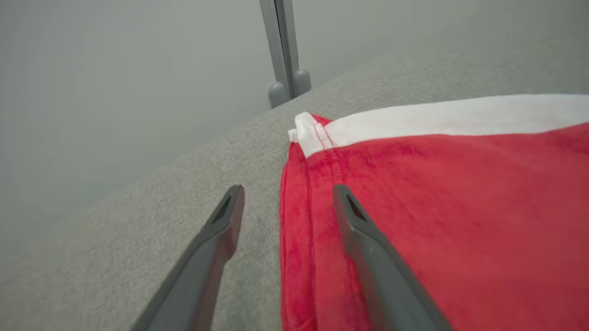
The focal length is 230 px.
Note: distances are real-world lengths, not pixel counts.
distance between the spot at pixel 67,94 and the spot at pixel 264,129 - 32 centimetres
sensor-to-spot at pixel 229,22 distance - 35 centimetres
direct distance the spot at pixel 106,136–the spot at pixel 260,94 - 28 centimetres
